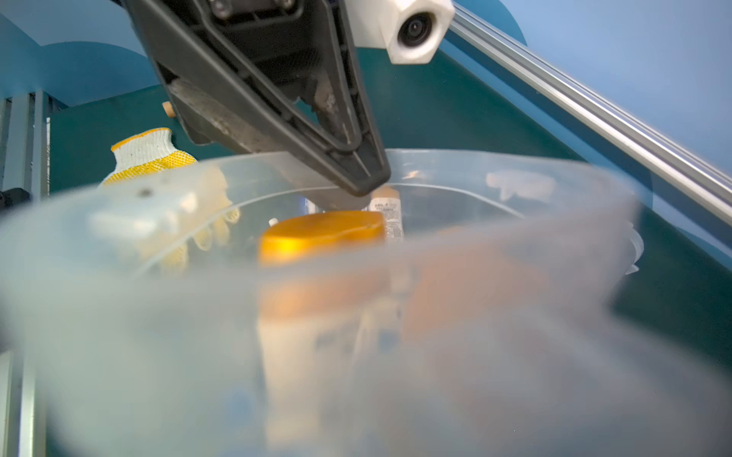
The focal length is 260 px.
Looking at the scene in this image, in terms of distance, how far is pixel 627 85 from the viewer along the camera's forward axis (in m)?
0.372

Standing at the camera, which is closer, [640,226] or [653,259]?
[653,259]

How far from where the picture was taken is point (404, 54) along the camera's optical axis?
0.158m

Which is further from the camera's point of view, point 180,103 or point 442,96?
point 442,96

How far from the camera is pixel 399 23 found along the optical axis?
0.467 feet

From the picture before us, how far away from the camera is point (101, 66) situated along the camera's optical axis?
44.1 centimetres

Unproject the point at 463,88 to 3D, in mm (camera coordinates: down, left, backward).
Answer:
(-241, -198, -527)

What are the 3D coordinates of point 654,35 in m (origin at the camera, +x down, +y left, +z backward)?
(-0.216, -0.375, -0.332)

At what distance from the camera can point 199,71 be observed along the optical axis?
9.2 cm

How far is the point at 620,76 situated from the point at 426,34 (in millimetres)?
411

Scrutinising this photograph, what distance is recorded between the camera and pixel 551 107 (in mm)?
443

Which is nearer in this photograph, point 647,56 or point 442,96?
point 647,56

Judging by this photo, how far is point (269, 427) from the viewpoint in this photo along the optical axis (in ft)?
0.220

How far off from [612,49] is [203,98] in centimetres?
52.9

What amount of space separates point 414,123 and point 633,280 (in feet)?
1.211

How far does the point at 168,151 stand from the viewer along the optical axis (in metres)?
0.382

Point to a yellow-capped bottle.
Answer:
(321, 233)

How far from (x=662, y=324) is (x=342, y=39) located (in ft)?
1.469
